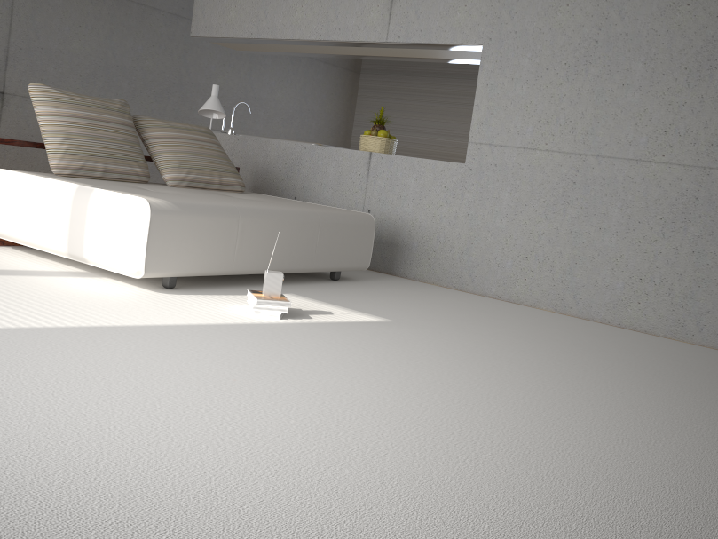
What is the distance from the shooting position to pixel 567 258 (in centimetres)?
574

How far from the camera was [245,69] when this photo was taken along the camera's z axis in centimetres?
1001

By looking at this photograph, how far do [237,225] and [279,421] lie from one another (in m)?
2.44

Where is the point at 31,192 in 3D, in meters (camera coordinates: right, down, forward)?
(-2.02, -0.48, 4.92)

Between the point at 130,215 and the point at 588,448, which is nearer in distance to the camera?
the point at 588,448

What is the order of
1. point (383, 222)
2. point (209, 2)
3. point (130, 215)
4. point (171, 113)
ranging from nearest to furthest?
point (130, 215) → point (383, 222) → point (209, 2) → point (171, 113)

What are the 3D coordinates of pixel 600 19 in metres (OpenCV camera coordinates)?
(1.75, -1.82, 5.54)

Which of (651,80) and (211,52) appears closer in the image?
(651,80)

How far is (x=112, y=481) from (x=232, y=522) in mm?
346

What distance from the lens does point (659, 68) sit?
530cm

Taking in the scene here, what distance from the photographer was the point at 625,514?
217 cm

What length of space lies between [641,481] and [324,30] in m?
5.55

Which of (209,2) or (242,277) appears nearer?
(242,277)

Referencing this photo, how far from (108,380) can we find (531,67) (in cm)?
425

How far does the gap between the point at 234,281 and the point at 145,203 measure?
105 centimetres

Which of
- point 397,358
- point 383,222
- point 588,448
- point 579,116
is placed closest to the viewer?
point 588,448

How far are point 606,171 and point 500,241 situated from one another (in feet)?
3.23

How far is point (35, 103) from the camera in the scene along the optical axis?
5360mm

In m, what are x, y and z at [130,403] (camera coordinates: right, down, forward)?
(-0.73, 0.42, 2.55)

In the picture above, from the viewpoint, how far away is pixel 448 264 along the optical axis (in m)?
6.34

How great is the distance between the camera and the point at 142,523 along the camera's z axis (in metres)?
1.78

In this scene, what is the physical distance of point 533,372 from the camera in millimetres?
3745

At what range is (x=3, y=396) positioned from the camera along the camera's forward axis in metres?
2.47
